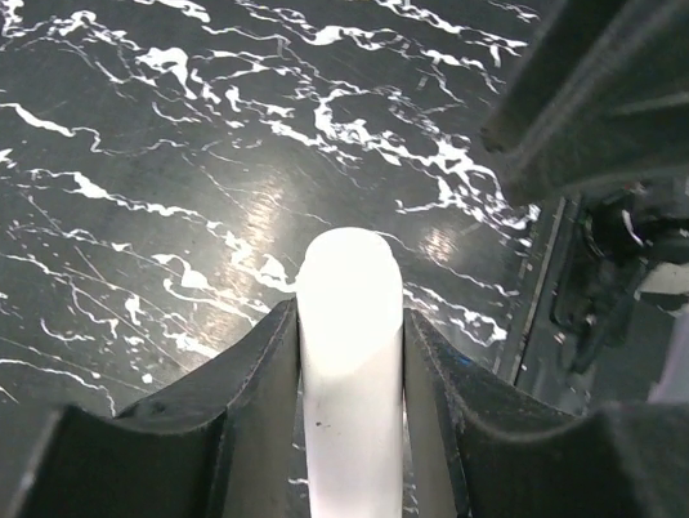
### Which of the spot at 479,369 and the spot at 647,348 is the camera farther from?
spot at 647,348

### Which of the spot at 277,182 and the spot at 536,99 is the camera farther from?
spot at 277,182

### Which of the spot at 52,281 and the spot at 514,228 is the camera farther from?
spot at 514,228

